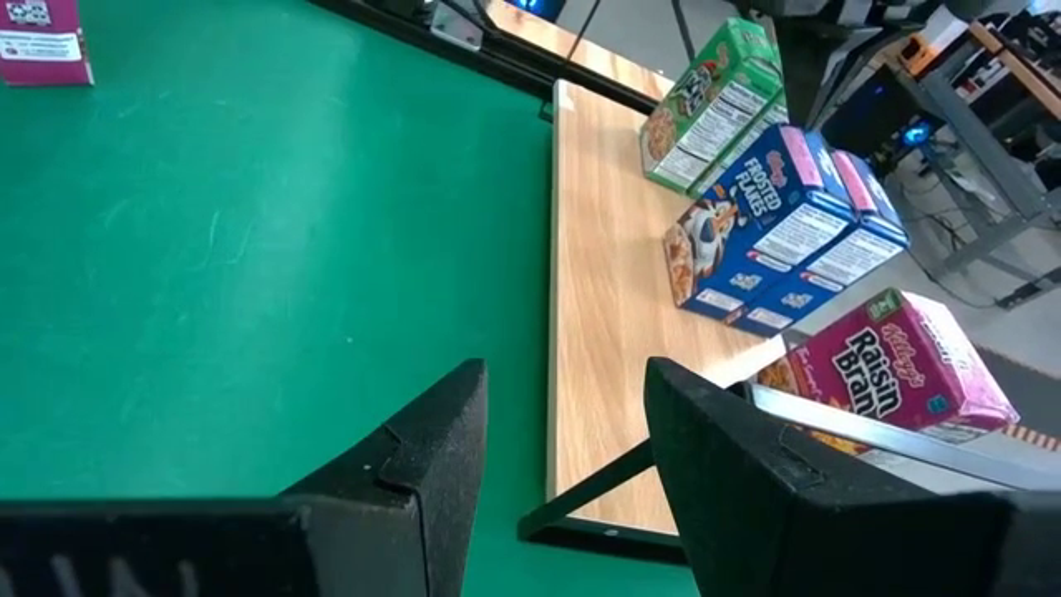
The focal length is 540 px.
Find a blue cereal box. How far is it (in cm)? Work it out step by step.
Pixel: (771, 213)
Edge pixels: (674, 293), (830, 159)
Size in the image = sqrt((830 - 674)^2 + (293 - 159)^2) = 206 px
Real size: about 12.8 cm
Depth = focal length * real size / size in the image = 540 * 12.8 / 206 = 33.6 cm
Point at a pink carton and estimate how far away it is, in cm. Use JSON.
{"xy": [42, 40], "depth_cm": 31.2}
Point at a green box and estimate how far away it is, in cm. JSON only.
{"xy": [726, 85], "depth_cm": 39.1}
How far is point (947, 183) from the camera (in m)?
2.916
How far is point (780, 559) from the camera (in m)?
0.061
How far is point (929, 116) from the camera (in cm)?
275.5
